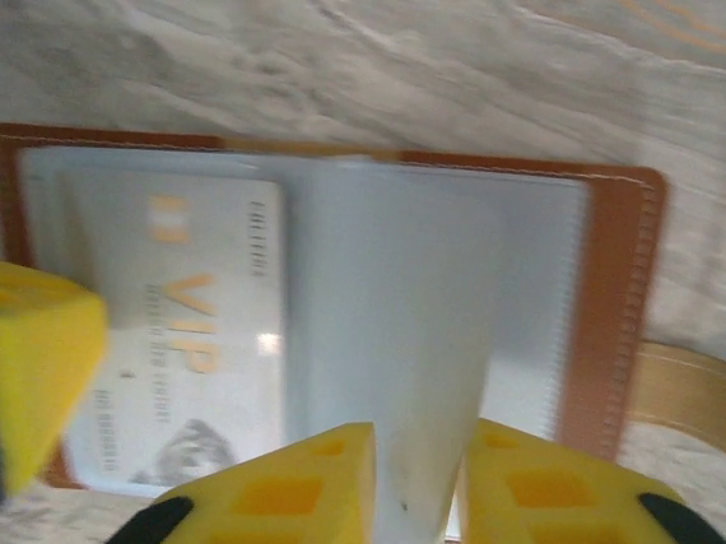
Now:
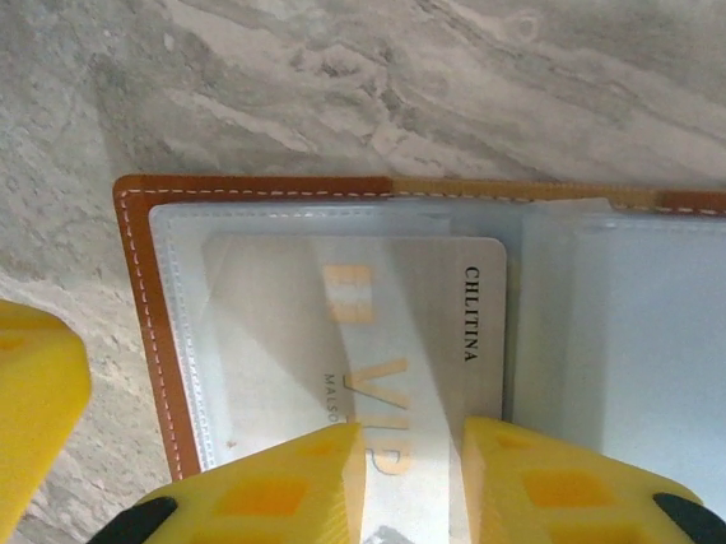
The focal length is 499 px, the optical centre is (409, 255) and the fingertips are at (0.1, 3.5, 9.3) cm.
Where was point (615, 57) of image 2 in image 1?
[470, 66]
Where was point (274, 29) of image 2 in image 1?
[219, 37]
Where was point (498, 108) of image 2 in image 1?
[393, 101]
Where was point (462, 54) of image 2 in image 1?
[367, 61]
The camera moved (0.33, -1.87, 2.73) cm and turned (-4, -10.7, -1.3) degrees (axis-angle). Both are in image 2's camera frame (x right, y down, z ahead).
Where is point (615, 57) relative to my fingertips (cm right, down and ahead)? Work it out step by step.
Match in image 1: (470, 66)
Lens distortion: small
Corrected for the turn = (470, 66) rotated by (4, 10.7, 1.3) degrees = (577, 18)
Disparity in y = 18 - 57 = -39 px
Pixels from centre = 18 - 255 = -237 px
Depth = (focal length * move down - pixels from centre * move ahead) / disparity = (499 * (-1.87) - (-237) * 2.73) / (-39) = (-933.13 - (-647.01)) / (-39) = -286.12 / (-39) = 7.3 cm
Right of the camera = (x - centre x) * depth / focal length = (615 - 409) * 7.3 / 499 = 3.0 cm
Down from the camera = (y - centre y) * depth / focal length = (57 - 255) * 7.3 / 499 = -2.9 cm
Offset = (right, down, depth) - fingertips = (3.0, -2.9, 7.3) - (0.1, 3.5, 9.3) = (2.9, -6.4, -2.0) cm
Would closing now pinch that exact spot? no
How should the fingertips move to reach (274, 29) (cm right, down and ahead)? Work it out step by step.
Match in image 1: (219, 37)
Lens distortion: small
Corrected for the turn = (219, 37) rotated by (4, 10.7, 1.3) degrees = (321, 3)
Disparity in x = 321 - 274 = 47 px
Pixels from centre = 321 - 409 = -88 px
Depth = (focal length * move right - pixels from centre * move ahead) / disparity = (499 * 0.33 - (-88) * 2.73) / 47 = (164.67 - (-240.24)) / 47 = 404.91 / 47 = 8.6 cm
Right of the camera = (x - centre x) * depth / focal length = (274 - 409) * 8.6 / 499 = -2.3 cm
Down from the camera = (y - centre y) * depth / focal length = (29 - 255) * 8.6 / 499 = -3.9 cm
Offset = (right, down, depth) - fingertips = (-2.3, -3.9, 8.6) - (0.1, 3.5, 9.3) = (-2.4, -7.4, -0.7) cm
Would closing now pinch that exact spot? no
